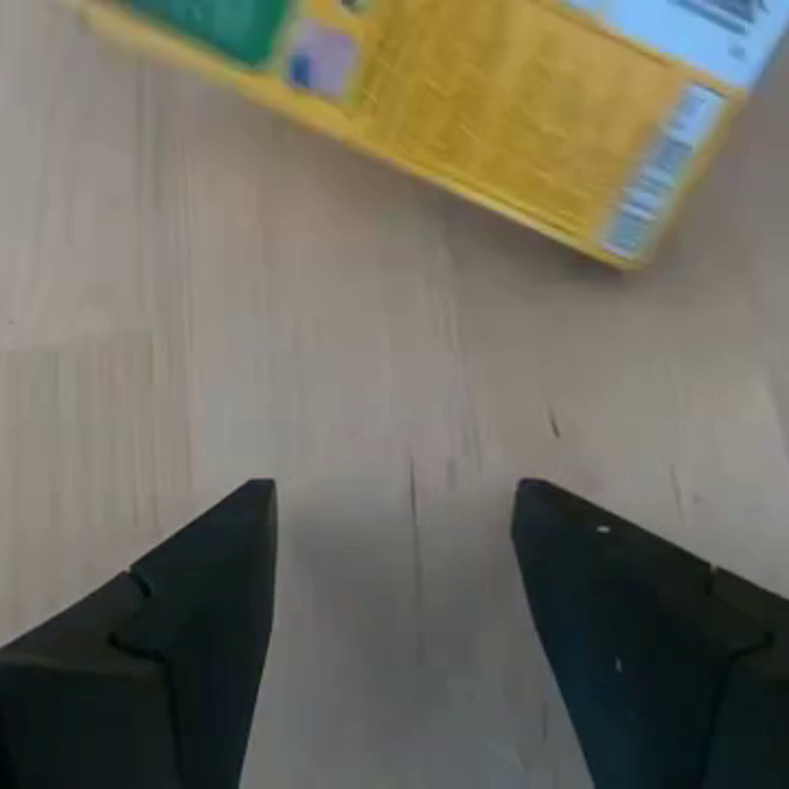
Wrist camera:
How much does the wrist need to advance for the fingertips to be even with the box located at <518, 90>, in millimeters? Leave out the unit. 13
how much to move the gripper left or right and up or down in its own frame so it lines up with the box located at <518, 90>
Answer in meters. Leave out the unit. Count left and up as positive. [-0.015, 0.060]
